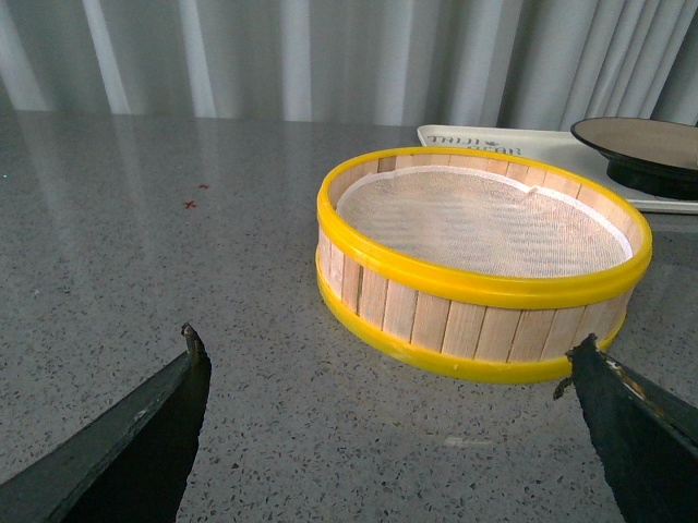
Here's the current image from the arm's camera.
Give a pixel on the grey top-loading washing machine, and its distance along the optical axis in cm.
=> not in the image
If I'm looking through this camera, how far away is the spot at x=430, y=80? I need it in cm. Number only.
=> 68.5
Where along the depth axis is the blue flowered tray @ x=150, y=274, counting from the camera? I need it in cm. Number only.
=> not in frame
